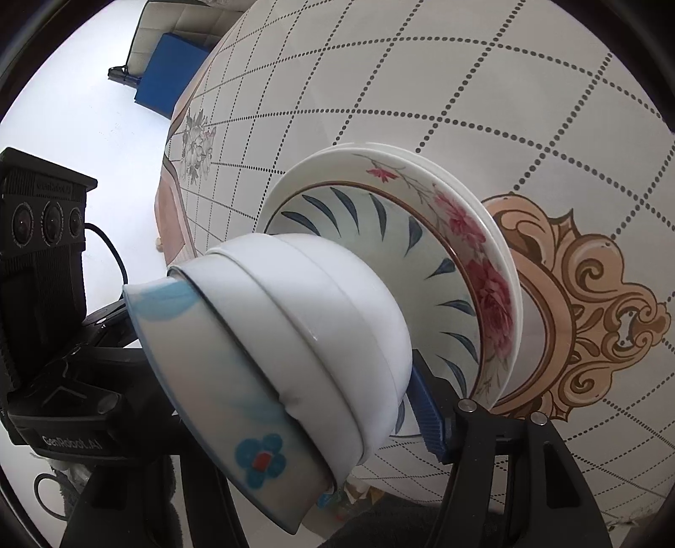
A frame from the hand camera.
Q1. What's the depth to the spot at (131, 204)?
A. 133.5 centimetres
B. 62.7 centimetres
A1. B

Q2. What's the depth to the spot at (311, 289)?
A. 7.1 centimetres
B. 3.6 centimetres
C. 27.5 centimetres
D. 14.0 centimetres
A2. A

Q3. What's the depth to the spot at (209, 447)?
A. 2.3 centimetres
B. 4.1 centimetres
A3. B

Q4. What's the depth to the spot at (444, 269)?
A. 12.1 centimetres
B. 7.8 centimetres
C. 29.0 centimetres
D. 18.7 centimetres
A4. A

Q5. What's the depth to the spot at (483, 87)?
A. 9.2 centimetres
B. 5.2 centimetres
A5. A

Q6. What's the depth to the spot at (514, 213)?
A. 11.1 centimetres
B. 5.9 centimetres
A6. A

